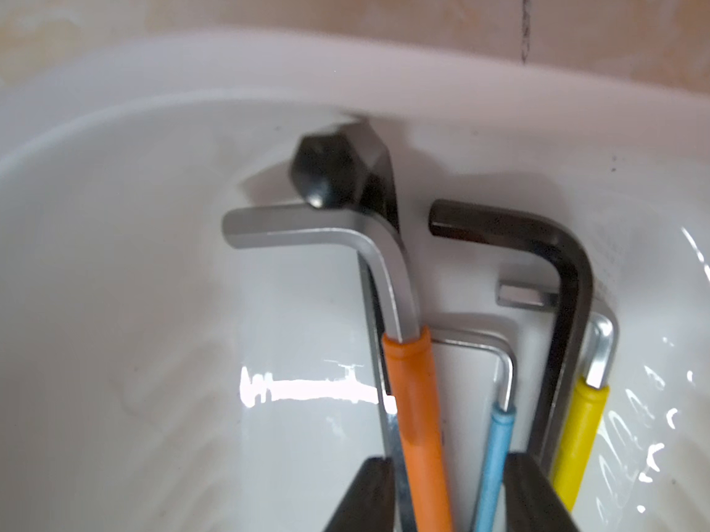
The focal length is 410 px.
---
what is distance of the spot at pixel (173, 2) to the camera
103 mm
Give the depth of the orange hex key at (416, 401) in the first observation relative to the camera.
102 mm
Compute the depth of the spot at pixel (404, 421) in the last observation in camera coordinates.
105 mm
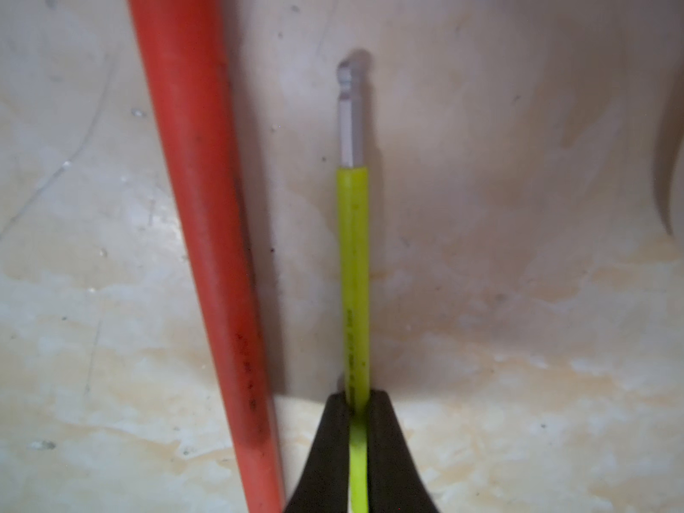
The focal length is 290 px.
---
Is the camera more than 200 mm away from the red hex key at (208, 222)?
no
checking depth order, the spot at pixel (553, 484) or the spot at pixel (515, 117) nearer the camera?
the spot at pixel (515, 117)
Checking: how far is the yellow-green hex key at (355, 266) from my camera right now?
76 mm
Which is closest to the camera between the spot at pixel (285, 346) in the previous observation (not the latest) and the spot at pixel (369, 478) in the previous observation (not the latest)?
the spot at pixel (369, 478) in the previous observation (not the latest)
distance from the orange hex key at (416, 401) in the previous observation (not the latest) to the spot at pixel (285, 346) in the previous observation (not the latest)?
42 mm
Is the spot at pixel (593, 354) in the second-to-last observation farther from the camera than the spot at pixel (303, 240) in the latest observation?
yes
